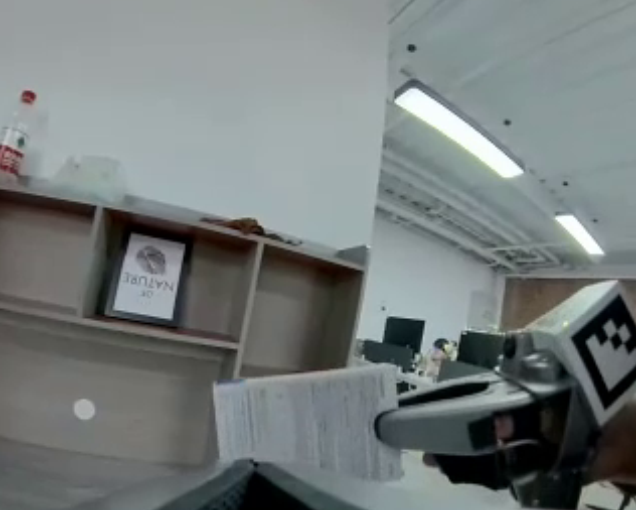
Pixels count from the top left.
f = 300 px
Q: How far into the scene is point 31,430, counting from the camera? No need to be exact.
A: 0.41m
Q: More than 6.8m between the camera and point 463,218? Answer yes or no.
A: no
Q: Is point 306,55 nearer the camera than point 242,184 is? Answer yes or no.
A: no
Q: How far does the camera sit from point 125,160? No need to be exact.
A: 0.60m
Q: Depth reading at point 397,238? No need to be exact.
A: 4.18m
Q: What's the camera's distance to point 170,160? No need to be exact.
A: 0.65m
